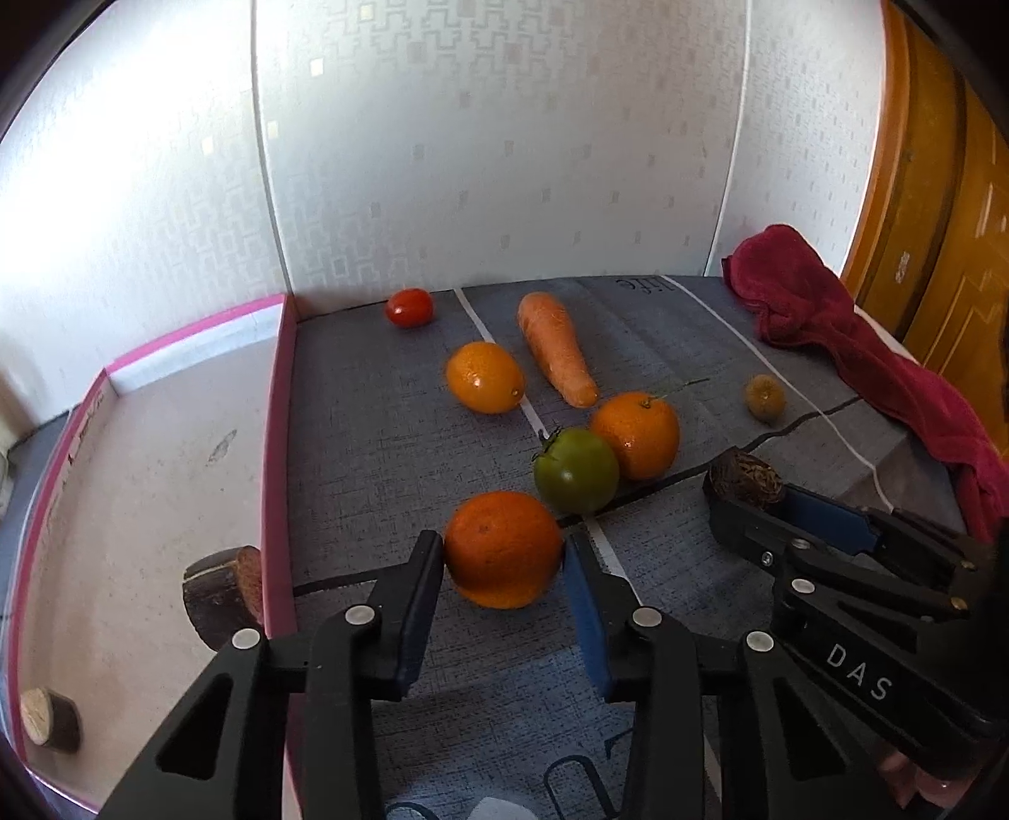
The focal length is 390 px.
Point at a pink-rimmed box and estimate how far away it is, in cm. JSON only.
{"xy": [276, 442], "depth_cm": 15.2}
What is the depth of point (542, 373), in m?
0.206
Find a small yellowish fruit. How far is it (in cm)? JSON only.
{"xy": [764, 398], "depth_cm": 18.3}
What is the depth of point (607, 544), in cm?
14.5
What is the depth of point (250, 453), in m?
0.168
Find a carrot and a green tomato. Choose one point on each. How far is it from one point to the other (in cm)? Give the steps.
Carrot: at (555, 347), depth ≈ 19.8 cm
Green tomato: at (576, 469), depth ≈ 13.6 cm
Gap in the image plane ≈ 5.9 cm
Depth gap = 19.8 - 13.6 = 6.2 cm
Total distance = √(gap in the image plane² + depth gap²) = √(5.9² + 6.2²) = 8.6 cm
